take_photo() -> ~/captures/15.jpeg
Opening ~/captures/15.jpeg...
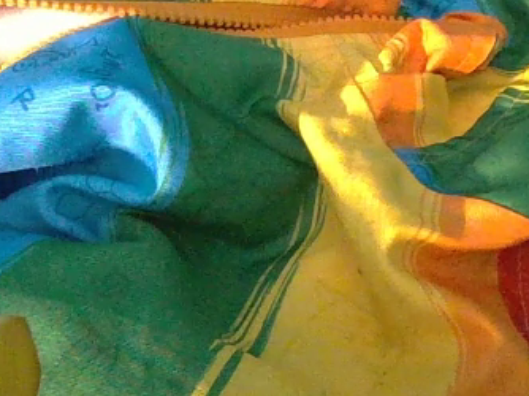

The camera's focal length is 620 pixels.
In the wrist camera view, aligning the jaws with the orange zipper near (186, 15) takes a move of 0.054m left and 0.008m up.
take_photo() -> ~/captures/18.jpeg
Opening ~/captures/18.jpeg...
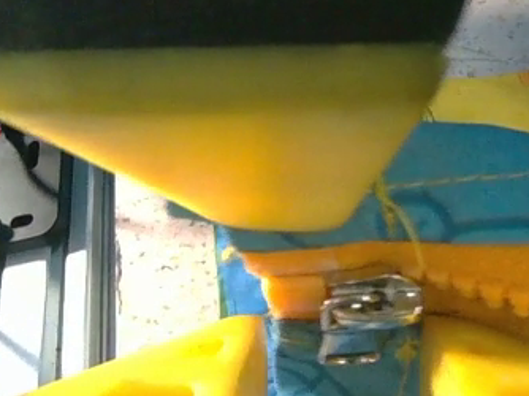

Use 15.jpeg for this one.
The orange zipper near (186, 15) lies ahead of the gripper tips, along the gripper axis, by 0.143m.
